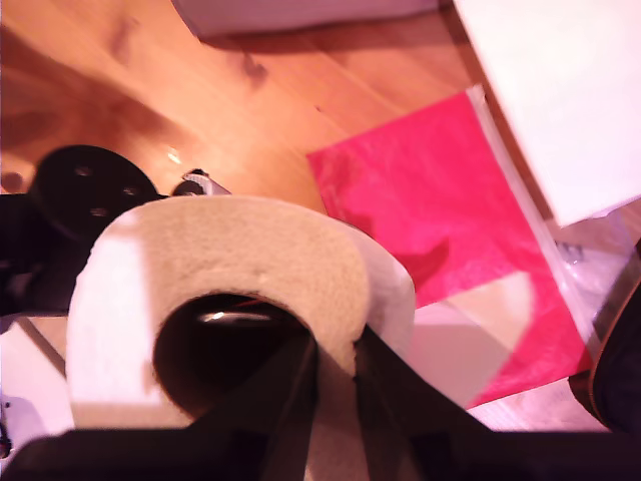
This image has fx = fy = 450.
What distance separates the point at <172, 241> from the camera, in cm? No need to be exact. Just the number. 11
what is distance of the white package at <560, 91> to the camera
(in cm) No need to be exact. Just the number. 34
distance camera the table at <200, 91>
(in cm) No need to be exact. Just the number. 47
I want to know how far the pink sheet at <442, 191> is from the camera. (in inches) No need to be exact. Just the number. 16
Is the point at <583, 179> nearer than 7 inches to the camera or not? no
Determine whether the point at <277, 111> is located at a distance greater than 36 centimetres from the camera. yes
